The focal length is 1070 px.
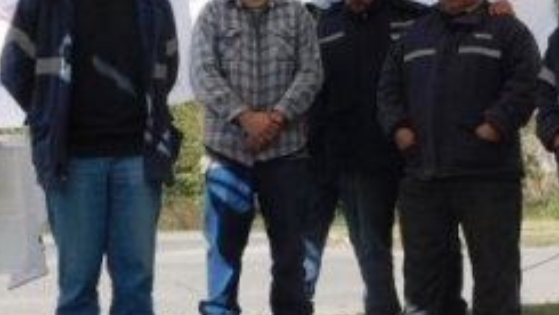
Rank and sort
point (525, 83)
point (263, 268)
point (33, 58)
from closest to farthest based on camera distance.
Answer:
point (33, 58) < point (525, 83) < point (263, 268)

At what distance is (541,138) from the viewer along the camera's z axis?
14.8ft

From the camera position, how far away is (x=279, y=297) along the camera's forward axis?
490cm

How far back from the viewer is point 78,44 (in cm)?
392

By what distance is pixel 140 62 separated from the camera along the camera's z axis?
13.0ft

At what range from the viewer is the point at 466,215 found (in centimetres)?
470

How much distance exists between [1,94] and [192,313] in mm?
3106

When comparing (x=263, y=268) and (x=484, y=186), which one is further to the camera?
(x=263, y=268)

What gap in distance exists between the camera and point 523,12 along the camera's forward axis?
22.9 feet

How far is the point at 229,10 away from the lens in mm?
4798

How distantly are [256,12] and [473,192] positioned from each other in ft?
4.10

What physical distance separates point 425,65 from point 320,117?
720 millimetres

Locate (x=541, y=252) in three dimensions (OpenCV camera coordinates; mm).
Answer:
(3763, 1357, 15317)

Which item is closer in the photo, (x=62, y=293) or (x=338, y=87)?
(x=62, y=293)

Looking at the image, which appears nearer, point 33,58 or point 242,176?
point 33,58

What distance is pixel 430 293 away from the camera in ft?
16.0

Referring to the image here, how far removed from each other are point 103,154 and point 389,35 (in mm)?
1883

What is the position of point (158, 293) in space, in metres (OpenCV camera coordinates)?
(-1.22, 1.37, 11.10)

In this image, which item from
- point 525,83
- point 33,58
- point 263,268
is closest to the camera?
point 33,58

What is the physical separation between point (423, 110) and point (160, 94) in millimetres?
1284

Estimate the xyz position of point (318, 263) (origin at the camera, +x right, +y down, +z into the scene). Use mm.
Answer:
(204, 547, 5601)

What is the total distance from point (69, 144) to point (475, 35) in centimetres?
189

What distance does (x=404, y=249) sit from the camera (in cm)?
489
